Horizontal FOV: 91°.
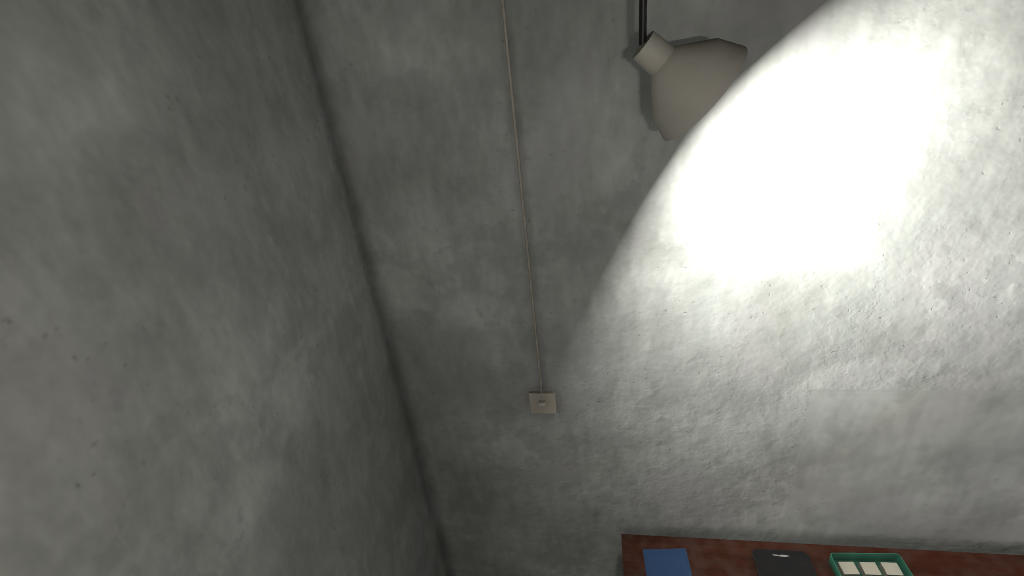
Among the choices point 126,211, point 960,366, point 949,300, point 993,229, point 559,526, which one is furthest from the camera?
point 559,526

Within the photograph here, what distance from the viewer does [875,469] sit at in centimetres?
147.9

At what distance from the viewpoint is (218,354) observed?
32.88 inches

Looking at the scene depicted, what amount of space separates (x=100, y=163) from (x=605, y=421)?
52.52 inches

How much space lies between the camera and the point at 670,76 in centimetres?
75.4

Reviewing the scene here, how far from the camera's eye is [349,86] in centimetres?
116.3

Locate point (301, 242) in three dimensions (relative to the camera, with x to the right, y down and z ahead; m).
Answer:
(-0.454, -0.098, 1.079)

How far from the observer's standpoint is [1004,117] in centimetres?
101.4

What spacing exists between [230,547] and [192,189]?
599mm

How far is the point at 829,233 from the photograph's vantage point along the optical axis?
117.1 centimetres

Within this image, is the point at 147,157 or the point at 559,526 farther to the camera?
the point at 559,526

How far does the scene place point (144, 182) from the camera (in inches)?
27.86

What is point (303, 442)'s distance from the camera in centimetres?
106.5

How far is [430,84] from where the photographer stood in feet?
3.73

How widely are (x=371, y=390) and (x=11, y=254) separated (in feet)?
3.00

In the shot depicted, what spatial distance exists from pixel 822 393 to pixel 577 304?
0.72 m

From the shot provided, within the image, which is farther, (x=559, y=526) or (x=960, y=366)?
(x=559, y=526)

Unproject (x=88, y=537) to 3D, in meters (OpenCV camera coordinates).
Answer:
(-0.522, 0.307, 0.617)

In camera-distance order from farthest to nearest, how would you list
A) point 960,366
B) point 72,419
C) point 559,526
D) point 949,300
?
point 559,526 > point 960,366 > point 949,300 > point 72,419

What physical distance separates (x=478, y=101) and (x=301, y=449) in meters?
0.85

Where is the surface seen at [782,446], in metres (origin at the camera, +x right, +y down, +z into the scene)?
(0.803, 0.470, 1.485)

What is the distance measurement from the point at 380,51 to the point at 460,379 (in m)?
0.92

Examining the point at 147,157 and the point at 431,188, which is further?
the point at 431,188
